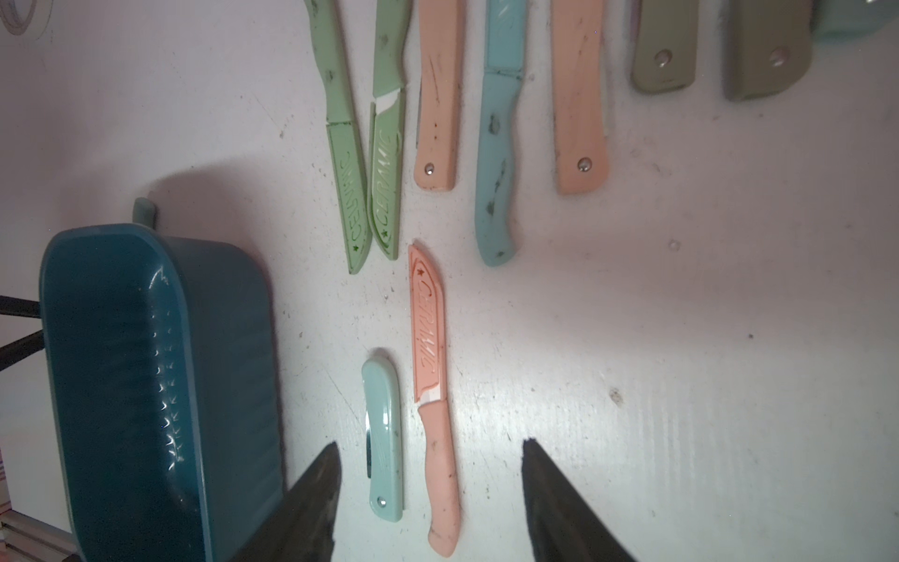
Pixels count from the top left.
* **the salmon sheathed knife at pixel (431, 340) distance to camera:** 7 inches
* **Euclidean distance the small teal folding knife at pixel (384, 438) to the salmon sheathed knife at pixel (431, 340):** 3 inches
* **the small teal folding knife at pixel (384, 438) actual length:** 4 inches
